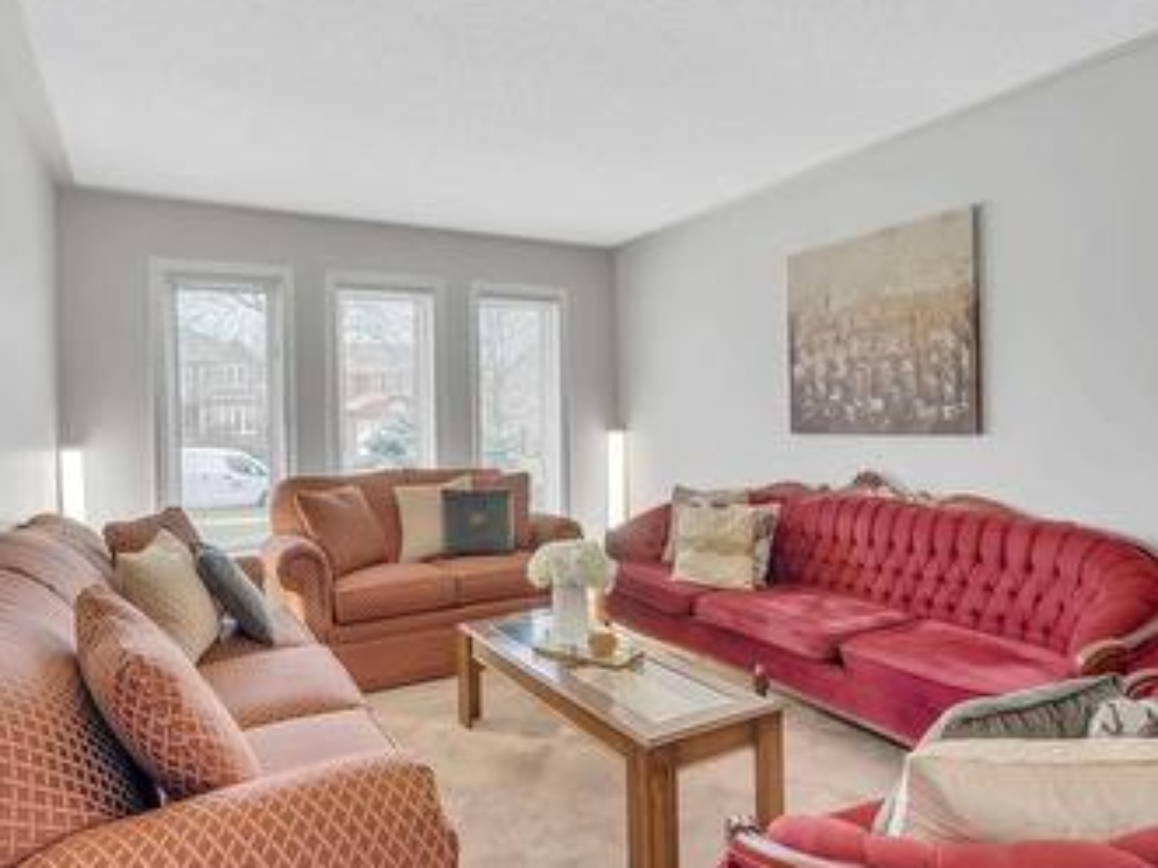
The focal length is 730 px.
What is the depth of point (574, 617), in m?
2.542
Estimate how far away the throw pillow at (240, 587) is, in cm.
252.0
